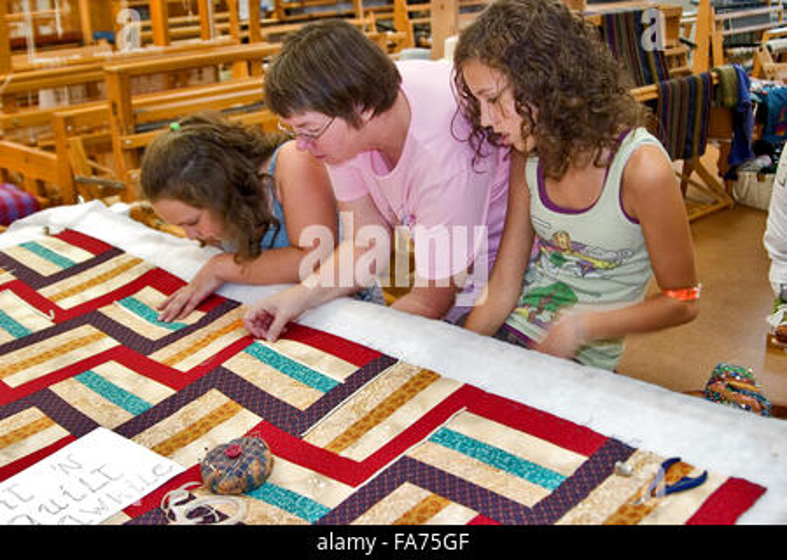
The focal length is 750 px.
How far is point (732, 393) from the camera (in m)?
1.375
